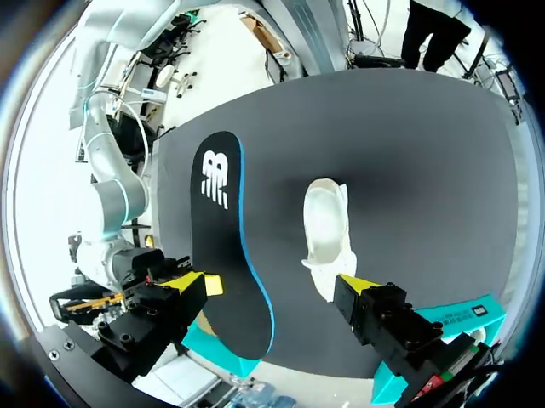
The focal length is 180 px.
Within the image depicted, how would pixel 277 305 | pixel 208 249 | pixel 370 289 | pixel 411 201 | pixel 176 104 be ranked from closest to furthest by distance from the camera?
1. pixel 370 289
2. pixel 208 249
3. pixel 411 201
4. pixel 277 305
5. pixel 176 104

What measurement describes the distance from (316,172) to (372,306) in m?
0.399

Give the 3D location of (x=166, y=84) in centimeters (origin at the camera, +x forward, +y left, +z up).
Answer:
(214.0, 179.1, 212.5)

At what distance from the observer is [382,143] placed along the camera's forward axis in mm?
348

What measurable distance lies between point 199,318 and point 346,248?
2.347ft

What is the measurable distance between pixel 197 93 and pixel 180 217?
6.115 ft

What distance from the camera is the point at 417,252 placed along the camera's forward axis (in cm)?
31.6

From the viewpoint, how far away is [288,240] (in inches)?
18.37

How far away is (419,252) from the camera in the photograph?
0.313m

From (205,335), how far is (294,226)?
0.656m

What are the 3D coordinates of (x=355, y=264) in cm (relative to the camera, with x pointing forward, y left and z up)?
(38.1, -20.1, -13.4)

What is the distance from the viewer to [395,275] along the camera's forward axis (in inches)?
13.43

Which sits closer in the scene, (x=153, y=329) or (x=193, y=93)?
(x=153, y=329)

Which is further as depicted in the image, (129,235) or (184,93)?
(129,235)

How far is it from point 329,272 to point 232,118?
53.1cm

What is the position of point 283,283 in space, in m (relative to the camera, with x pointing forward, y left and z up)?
(0.476, -0.036, -0.212)

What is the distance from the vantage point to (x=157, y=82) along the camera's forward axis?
152.3cm

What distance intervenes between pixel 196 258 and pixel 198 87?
92.57 inches

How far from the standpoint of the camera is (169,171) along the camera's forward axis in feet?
2.314

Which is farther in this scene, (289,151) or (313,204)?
(289,151)

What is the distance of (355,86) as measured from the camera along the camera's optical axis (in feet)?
1.178

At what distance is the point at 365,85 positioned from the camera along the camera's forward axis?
346 millimetres

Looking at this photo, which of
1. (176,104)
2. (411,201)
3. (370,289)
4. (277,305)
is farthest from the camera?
(176,104)
